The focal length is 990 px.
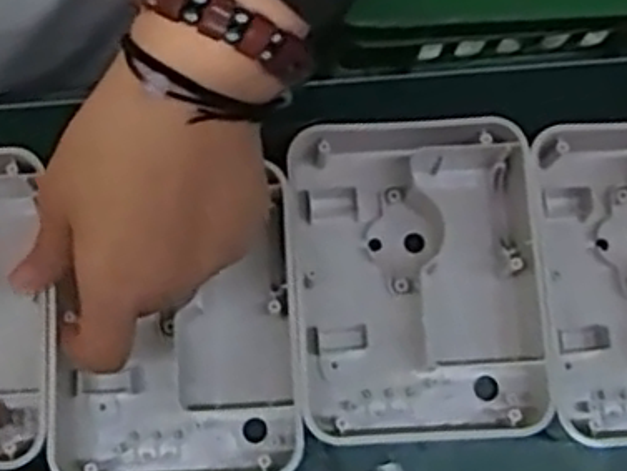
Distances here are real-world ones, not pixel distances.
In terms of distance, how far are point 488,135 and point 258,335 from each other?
0.130 meters

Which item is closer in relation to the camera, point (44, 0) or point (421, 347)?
point (44, 0)

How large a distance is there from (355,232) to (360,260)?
0.041ft

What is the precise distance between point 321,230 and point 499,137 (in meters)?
0.085

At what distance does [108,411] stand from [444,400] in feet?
0.466

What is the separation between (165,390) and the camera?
0.423 meters

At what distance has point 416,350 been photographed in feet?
1.404

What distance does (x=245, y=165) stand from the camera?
337mm

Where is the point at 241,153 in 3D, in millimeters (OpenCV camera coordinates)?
(-24, -28, 335)

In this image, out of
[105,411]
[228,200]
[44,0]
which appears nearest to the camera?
[228,200]

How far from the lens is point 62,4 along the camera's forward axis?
0.380 metres

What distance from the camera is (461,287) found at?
0.434 meters

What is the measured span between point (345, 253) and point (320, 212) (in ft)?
0.073

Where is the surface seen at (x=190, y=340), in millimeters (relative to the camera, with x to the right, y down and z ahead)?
(-52, 44, 420)

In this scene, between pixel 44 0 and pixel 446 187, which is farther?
pixel 446 187

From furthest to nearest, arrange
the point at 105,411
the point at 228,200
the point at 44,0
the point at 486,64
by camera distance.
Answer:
the point at 486,64 → the point at 105,411 → the point at 44,0 → the point at 228,200

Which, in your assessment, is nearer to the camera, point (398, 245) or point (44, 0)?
point (44, 0)

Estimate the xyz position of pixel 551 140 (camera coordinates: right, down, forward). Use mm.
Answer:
(98, -39, 414)

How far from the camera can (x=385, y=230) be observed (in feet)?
1.430

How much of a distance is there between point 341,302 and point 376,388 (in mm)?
39

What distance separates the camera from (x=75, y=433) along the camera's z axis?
0.418 metres

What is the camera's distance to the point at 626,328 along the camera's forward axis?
430mm

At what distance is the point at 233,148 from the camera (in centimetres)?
33.2
